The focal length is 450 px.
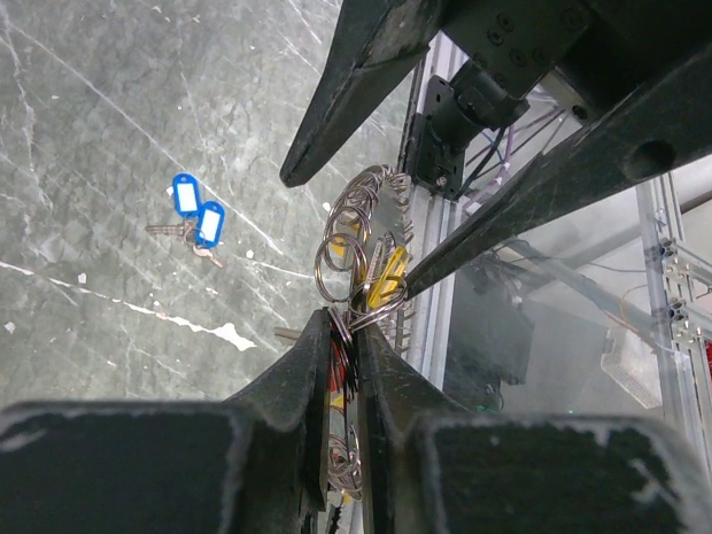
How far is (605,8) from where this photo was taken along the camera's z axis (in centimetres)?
10.2

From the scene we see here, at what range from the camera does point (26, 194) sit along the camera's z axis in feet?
1.20

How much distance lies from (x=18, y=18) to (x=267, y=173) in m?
0.27

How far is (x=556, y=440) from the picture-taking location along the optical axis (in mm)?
33

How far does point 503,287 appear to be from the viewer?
58.8 centimetres

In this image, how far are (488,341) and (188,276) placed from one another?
1.140 ft

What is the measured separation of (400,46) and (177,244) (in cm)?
32.9

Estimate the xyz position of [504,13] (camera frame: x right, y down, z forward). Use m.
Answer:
(0.044, -0.074, 0.131)

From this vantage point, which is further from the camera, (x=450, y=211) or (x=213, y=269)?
(x=450, y=211)

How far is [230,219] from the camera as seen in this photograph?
17.26 inches

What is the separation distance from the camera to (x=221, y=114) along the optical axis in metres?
0.48

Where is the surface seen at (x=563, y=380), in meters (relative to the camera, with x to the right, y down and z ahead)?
(0.267, 0.147, 0.579)

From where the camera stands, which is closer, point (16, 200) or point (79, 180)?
point (16, 200)

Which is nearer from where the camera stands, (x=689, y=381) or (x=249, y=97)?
(x=249, y=97)

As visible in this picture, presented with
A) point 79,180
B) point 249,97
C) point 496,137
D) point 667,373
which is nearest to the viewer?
point 79,180

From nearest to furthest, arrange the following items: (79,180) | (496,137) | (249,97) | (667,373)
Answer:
(79,180), (249,97), (496,137), (667,373)

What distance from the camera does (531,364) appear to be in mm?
562

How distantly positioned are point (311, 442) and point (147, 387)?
316 millimetres

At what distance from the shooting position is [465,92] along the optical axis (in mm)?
523

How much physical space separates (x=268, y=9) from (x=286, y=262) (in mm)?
345

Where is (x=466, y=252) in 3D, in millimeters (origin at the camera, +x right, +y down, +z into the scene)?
(31, -4, 128)

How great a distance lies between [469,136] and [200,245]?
361 mm

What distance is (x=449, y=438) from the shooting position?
34 millimetres
